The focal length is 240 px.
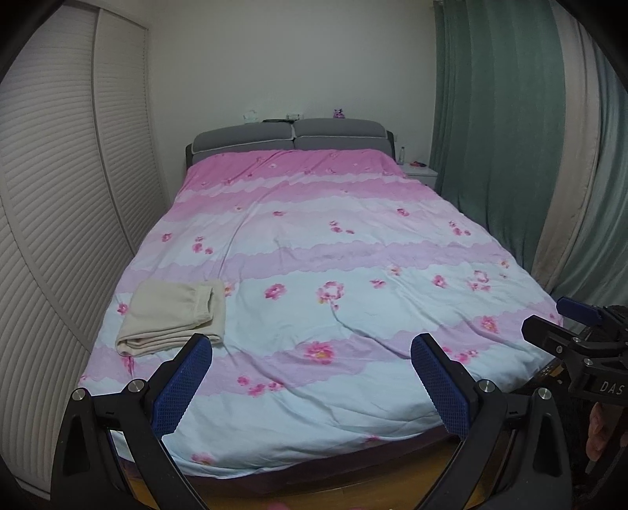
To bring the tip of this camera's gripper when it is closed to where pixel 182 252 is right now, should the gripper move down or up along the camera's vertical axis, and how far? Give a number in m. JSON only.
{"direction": "up", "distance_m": 0.092}

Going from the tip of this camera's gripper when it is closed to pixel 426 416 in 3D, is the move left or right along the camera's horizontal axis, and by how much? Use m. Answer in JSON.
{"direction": "right", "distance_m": 0.262}

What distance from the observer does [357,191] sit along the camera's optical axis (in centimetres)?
126.1

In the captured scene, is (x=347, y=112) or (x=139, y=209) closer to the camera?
(x=139, y=209)

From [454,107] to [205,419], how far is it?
8.908 ft

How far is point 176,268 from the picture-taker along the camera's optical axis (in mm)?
797

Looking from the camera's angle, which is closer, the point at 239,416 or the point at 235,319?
the point at 239,416

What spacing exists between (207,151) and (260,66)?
968 mm

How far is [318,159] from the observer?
1605mm

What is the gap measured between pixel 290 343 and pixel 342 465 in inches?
14.67

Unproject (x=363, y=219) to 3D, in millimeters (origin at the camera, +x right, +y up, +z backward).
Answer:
(226, 202, -1015)

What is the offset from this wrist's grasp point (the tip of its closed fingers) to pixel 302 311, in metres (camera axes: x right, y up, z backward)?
(-0.024, -0.089, -0.528)

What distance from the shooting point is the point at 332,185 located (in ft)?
4.356

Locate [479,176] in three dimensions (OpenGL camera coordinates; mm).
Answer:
(1485, 798, -1649)

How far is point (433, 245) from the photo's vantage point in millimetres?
892

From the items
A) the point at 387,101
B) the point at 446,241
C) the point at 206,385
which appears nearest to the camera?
the point at 206,385

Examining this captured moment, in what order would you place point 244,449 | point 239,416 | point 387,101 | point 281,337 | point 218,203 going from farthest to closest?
point 387,101
point 218,203
point 281,337
point 239,416
point 244,449

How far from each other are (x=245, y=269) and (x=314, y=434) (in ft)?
1.866

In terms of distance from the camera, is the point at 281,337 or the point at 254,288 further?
the point at 254,288

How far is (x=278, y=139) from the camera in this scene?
1863mm

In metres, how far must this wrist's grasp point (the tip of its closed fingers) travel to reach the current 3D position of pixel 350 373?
0.443

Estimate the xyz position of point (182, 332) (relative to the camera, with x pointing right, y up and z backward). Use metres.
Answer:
(-0.335, -0.170, -0.551)

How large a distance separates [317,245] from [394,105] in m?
2.132

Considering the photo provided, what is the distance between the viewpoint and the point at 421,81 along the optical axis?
71.34 inches

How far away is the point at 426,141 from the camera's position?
2279 mm

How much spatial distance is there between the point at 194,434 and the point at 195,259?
0.622 m

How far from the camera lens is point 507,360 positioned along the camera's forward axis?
1.555 ft
